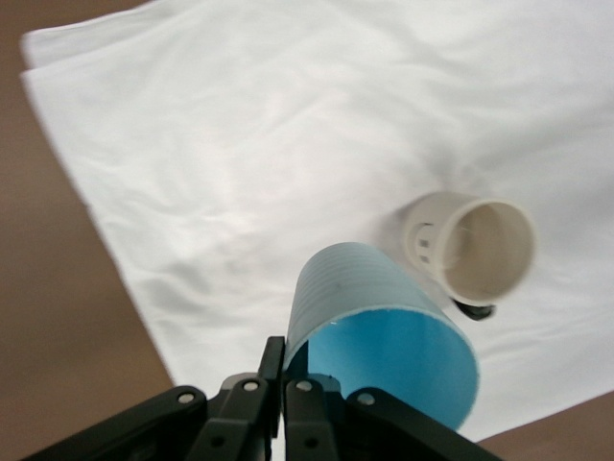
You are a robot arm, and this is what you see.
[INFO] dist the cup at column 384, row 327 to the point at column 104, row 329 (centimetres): 31.1
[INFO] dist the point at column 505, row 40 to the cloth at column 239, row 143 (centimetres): 26.8
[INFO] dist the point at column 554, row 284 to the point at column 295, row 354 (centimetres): 39.8
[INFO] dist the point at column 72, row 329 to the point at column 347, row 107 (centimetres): 35.2
